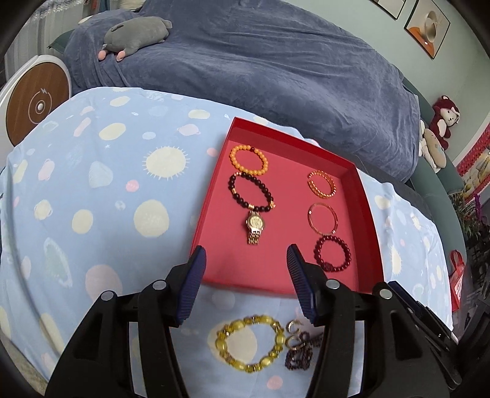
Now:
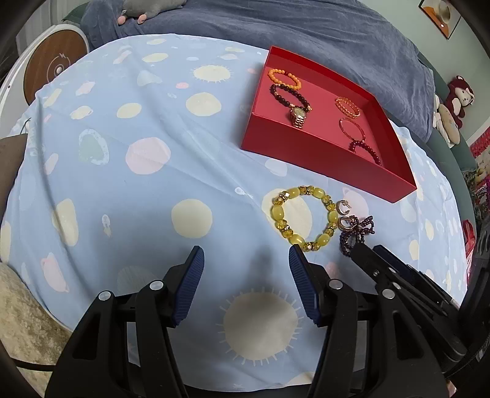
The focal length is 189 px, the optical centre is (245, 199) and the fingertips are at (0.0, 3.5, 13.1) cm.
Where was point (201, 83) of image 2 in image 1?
[151, 181]
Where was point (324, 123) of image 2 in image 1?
[290, 218]
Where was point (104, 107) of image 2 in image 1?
[61, 210]
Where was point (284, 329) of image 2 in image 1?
out of view
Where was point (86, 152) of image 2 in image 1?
[52, 267]
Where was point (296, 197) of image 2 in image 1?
[242, 328]
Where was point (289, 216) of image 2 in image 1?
[233, 346]
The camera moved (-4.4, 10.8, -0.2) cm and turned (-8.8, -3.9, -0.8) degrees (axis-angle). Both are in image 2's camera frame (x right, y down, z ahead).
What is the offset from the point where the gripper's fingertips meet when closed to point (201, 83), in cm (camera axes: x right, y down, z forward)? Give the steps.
Same point in image 1: (151, 181)
Lens distortion: too large to triangulate
Depth ≈ 23.2 cm
Right of the camera ≈ -6.4 cm
Down from the camera ≈ -16.9 cm
From the fingertips = (right, down, depth) - fingertips = (-6.4, -16.9, 23.2) - (0.0, 3.5, 13.1) = (-6.4, -20.4, 10.1) cm
Between the fingers? no
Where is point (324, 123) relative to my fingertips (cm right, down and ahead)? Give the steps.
Same point in image 1: (290, 218)
Lens distortion: too large to triangulate
Depth ≈ 25.4 cm
Right of the camera ≈ 12.1 cm
Down from the camera ≈ -11.5 cm
From the fingertips = (right, down, depth) - fingertips = (12.1, -11.5, 25.4) - (0.0, 3.5, 13.1) = (12.1, -15.0, 12.3) cm
Between the fingers? no
